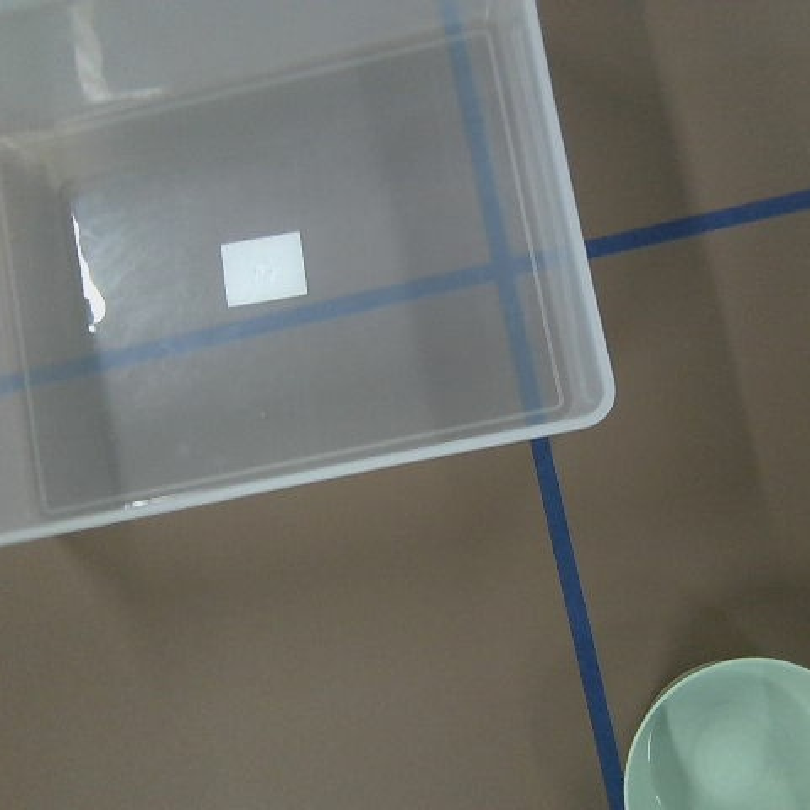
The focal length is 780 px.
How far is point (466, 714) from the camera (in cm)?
39.9
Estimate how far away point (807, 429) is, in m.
0.398
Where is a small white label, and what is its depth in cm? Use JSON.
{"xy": [264, 269], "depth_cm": 42.7}
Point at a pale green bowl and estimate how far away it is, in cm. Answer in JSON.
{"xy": [748, 733], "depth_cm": 38.8}
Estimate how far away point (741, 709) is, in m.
0.389
